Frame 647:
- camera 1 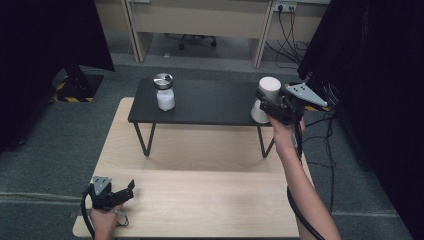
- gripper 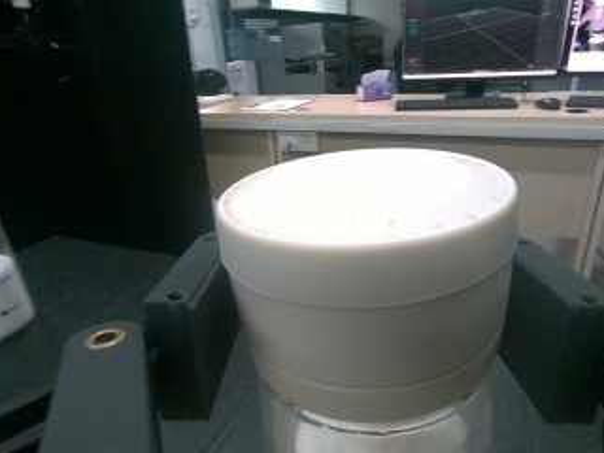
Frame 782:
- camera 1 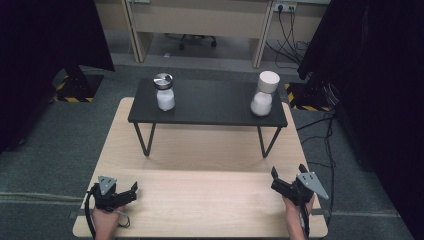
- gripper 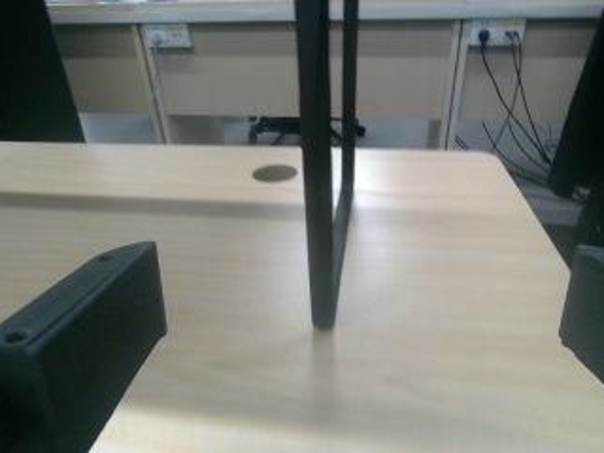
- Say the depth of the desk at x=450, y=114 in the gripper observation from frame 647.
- approximately 54.2 in
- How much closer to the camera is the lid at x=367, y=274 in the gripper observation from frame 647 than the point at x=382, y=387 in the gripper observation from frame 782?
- 5.9 in
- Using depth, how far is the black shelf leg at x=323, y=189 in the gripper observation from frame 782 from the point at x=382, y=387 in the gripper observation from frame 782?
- approximately 4.2 in
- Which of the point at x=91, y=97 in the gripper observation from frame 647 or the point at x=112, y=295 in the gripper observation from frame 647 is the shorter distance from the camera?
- the point at x=112, y=295 in the gripper observation from frame 647
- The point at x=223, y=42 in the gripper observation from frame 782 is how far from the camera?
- approximately 60.9 in
